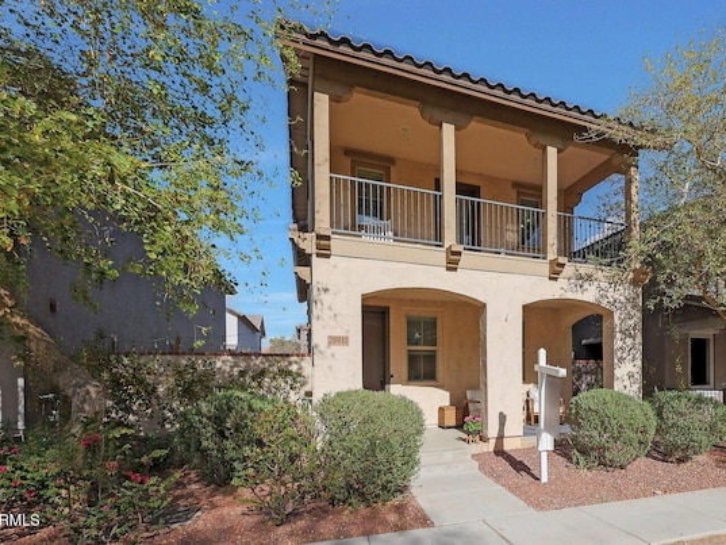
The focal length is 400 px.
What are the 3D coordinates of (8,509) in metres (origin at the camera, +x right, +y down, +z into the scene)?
(-4.04, 2.71, 4.80)

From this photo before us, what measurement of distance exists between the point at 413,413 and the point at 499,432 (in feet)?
9.56

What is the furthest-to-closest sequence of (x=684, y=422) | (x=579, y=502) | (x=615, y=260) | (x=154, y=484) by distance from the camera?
(x=615, y=260)
(x=684, y=422)
(x=579, y=502)
(x=154, y=484)

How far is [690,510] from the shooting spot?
5.14 meters

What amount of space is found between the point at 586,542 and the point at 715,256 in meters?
5.77

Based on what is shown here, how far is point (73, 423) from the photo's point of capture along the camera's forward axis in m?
5.26

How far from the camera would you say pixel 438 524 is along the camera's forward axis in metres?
4.86

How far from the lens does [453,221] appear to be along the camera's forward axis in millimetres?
7556

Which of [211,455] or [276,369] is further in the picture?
[276,369]

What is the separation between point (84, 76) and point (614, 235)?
10.9 m

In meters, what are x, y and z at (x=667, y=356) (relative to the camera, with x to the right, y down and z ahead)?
(8.28, 2.28, 10.60)

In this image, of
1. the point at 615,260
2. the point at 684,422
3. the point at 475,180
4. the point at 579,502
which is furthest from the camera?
the point at 475,180

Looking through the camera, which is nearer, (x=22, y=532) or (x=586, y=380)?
(x=22, y=532)

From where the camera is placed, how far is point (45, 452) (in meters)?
4.89

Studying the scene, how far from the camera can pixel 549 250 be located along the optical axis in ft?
27.1

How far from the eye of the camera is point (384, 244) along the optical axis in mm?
7161

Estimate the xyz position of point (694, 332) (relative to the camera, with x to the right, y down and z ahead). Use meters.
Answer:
(9.52, 1.71, 11.16)

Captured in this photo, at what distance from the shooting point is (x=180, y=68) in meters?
5.53

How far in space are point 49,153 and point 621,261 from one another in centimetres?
1019

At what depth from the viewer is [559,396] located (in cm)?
639

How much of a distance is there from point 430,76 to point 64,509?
26.2ft

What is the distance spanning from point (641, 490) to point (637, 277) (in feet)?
15.0

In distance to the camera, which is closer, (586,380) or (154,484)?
(154,484)
